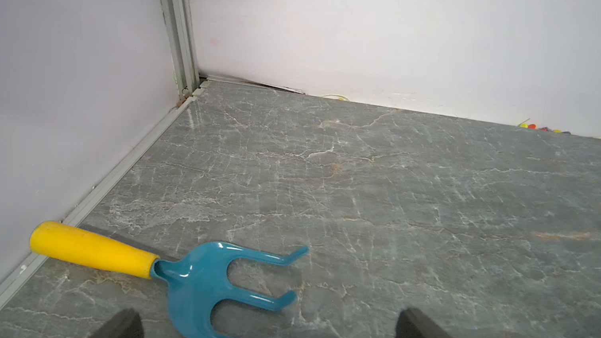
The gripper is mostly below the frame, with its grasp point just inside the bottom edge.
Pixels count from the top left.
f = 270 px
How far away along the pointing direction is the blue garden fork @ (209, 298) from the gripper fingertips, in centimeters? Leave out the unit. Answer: 7.1
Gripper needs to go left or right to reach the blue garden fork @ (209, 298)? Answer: left
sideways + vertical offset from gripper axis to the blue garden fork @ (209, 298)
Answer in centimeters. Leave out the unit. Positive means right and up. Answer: -4.0, -7.6
